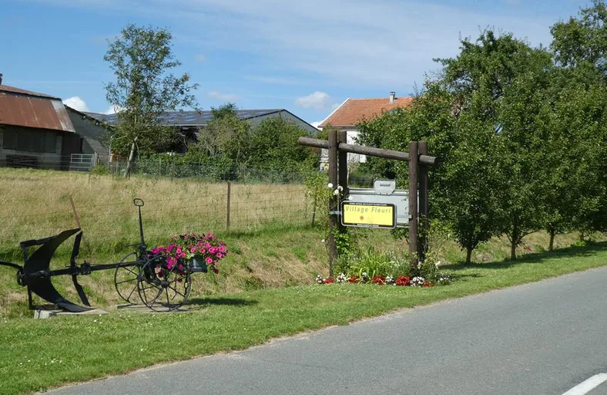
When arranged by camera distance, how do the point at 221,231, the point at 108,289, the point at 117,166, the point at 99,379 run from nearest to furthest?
the point at 99,379 < the point at 108,289 < the point at 221,231 < the point at 117,166

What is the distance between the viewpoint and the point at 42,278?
1029 centimetres

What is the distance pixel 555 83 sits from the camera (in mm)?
45661

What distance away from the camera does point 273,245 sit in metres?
20.2

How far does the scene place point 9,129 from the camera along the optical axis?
4352cm

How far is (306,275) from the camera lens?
1964 centimetres

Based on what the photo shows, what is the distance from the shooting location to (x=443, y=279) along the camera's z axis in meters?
15.0

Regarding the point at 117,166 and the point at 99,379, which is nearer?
the point at 99,379

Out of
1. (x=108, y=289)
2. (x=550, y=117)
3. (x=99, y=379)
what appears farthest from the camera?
(x=550, y=117)

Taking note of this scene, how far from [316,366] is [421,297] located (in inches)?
217

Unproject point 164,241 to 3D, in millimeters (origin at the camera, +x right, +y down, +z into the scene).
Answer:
(-3430, 1093, 17336)

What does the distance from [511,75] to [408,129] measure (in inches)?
1186

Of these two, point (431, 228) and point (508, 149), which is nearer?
point (431, 228)

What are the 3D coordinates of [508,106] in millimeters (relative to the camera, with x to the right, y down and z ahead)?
(6962, -3081, 23953)

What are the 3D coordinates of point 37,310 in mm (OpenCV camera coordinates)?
(-3889, 1649, 10265)

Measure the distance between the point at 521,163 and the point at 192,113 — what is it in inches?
1897

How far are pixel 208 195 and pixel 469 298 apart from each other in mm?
11823

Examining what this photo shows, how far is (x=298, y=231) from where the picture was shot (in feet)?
72.7

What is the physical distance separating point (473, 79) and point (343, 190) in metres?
33.1

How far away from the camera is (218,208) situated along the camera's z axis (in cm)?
2143

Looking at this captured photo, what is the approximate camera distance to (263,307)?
1136 cm

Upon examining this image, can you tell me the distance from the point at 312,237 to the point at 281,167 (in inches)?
708
